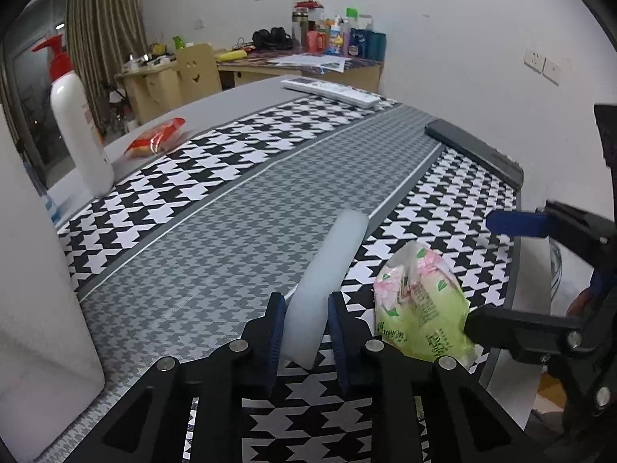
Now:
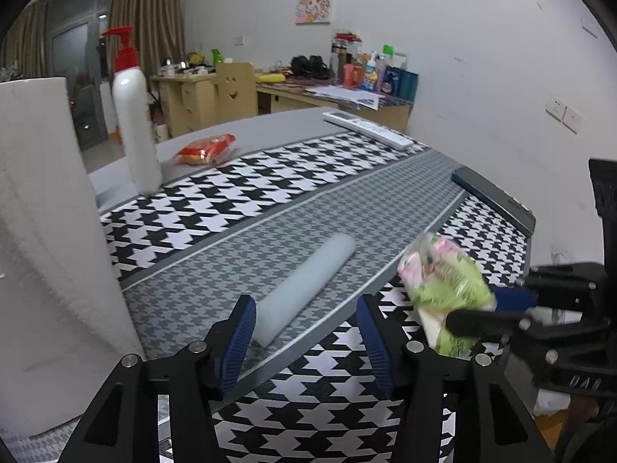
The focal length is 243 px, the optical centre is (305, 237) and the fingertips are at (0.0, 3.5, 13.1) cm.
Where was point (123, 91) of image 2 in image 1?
[59, 99]
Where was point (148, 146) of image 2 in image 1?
[93, 148]
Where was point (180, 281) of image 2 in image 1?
[128, 283]
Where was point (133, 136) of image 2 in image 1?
[76, 141]
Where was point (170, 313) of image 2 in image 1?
[120, 318]
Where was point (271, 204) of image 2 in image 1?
[219, 183]
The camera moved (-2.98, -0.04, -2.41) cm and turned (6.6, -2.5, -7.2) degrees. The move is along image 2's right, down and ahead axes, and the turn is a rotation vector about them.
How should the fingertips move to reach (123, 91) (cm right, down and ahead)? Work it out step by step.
Match in image 1: (59, 99)
Lens distortion: too large to triangulate
Estimated depth ≈ 15.1 cm
Right of the camera ≈ -17.5 cm
Down from the camera ≈ -14.0 cm
From the fingertips = (right, down, depth) - fingertips = (-17.5, -14.0, 15.1) - (0.0, 3.5, 13.1) = (-17.5, -17.5, 2.0) cm
If I closed now, would that point be between the fingertips? no
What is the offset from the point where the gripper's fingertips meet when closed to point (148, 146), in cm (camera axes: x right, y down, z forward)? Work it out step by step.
Match in image 1: (93, 148)
Lens distortion: too large to triangulate
Estimated depth ≈ 20.7 cm
Right of the camera ≈ -16.7 cm
Down from the camera ≈ -9.7 cm
From the fingertips = (right, down, depth) - fingertips = (-16.7, -9.7, 20.7) - (0.0, 3.5, 13.1) = (-16.7, -13.2, 7.6) cm
If I closed now, would that point be between the fingertips? no
